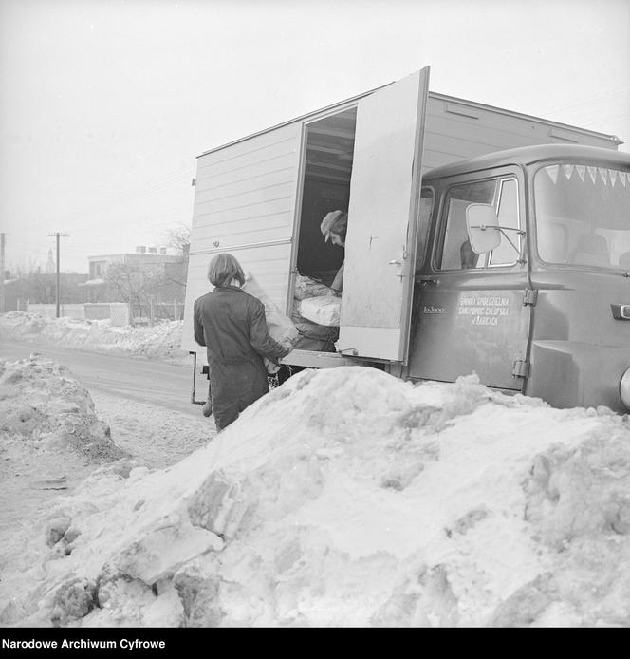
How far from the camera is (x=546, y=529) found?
3.04m

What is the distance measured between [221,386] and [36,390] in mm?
3307

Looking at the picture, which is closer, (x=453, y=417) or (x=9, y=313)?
(x=453, y=417)

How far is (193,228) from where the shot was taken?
9617mm

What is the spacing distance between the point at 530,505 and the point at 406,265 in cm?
292

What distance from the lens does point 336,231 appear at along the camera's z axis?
8.20m

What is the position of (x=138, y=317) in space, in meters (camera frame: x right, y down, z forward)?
(-8.68, -0.58, 38.19)

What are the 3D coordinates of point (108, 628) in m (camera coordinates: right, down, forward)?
(-0.87, 1.26, 3.27)

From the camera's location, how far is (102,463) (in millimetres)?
7227

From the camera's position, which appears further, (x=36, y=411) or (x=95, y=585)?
(x=36, y=411)

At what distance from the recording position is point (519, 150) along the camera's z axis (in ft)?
18.2

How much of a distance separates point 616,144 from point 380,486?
19.0 ft

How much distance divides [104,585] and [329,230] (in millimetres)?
5258

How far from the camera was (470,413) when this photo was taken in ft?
12.8

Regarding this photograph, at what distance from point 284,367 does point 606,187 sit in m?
3.52

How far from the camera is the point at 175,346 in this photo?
2423cm

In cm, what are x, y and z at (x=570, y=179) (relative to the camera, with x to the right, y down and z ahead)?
(175, -102, 530)

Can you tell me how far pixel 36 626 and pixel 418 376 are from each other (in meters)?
3.36

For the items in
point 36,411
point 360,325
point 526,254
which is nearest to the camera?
point 526,254

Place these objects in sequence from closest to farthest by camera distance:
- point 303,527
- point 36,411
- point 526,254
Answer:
point 303,527, point 526,254, point 36,411

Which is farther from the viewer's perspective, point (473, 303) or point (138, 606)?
point (473, 303)

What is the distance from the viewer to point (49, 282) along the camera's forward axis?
61.4m

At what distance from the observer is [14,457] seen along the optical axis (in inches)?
282
